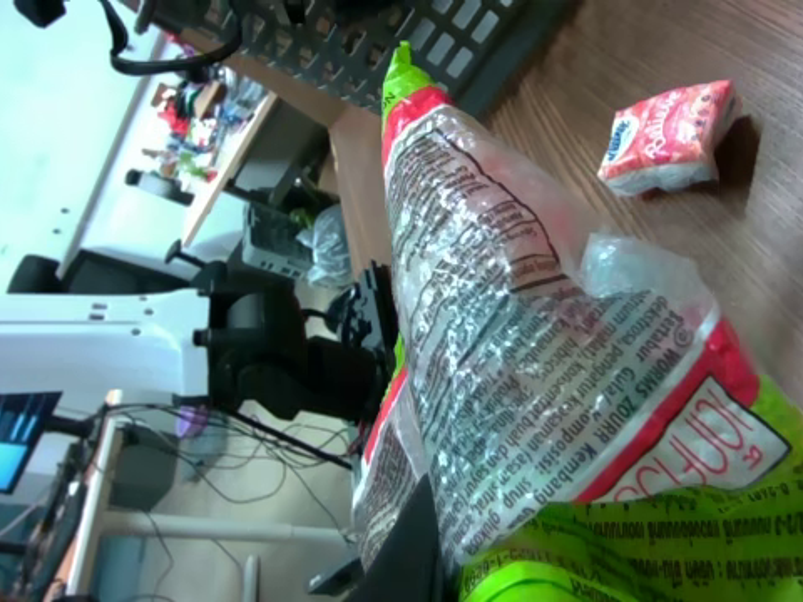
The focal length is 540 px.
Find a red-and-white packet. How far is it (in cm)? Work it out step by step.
Position in the image: (670, 127)
Opposite edges: (661, 95), (678, 190)
Span in the image = √((678 − 661)² + (190 − 95)²) = 97 px
Real span ≈ 5.6 cm
Distance from the camera = focal length × real span / span in the image = 540 × 5.6 / 97 = 31.2 cm
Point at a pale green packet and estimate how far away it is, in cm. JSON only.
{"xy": [700, 544], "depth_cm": 8.0}
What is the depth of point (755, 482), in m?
0.075
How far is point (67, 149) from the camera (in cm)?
233.8
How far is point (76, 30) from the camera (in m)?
2.092
